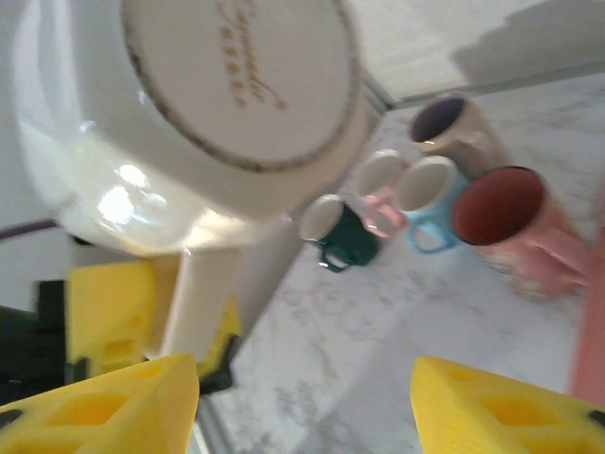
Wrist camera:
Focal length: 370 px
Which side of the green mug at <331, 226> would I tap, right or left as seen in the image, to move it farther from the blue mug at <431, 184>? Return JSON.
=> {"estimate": "right"}
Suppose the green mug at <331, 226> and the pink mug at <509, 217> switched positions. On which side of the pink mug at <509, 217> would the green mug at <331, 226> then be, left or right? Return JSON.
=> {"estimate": "right"}
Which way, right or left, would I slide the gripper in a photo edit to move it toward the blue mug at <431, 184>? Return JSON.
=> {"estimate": "right"}
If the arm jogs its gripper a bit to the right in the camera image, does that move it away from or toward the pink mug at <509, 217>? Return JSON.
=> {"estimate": "toward"}
